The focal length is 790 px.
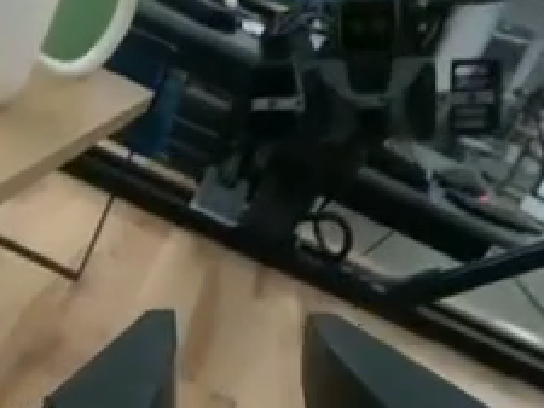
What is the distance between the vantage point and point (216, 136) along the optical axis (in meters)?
0.802

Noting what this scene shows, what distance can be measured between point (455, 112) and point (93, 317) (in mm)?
297

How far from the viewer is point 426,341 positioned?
73.6 centimetres

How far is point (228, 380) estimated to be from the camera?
0.476 metres

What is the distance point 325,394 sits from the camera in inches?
3.75

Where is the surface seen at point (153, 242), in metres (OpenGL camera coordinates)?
(-0.095, -0.030, -0.609)

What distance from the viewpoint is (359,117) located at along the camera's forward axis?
58.3 cm

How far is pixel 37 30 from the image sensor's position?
0.312 meters

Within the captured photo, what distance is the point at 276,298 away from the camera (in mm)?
629

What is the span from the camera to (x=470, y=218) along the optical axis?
1015 mm

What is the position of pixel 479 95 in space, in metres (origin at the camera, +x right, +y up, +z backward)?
(0.146, 0.078, -0.586)

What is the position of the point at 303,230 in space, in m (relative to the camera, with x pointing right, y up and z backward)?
(0.028, -0.026, -0.781)

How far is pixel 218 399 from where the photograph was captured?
1.476 feet
